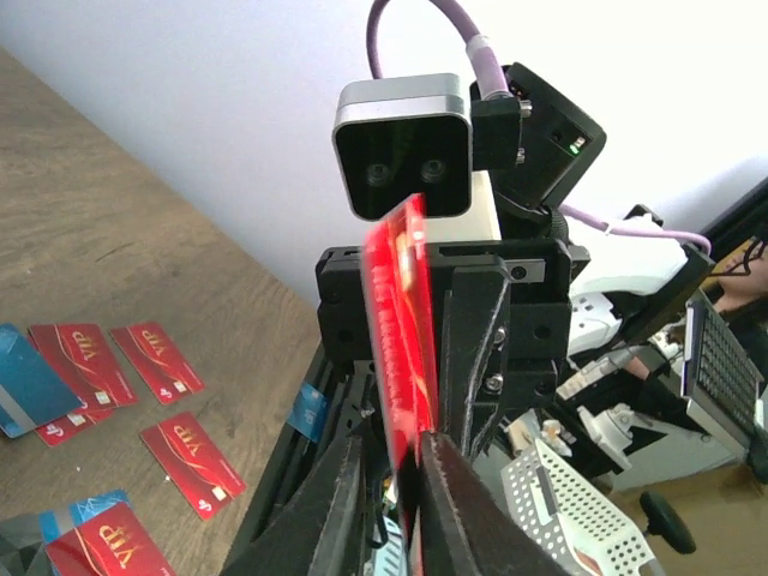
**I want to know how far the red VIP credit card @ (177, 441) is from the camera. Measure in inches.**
Around 15 in.

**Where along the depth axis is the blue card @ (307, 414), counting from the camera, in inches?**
Around 22 in.

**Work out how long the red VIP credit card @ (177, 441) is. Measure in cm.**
Around 8 cm.

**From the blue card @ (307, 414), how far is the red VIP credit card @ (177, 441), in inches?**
Around 7 in.

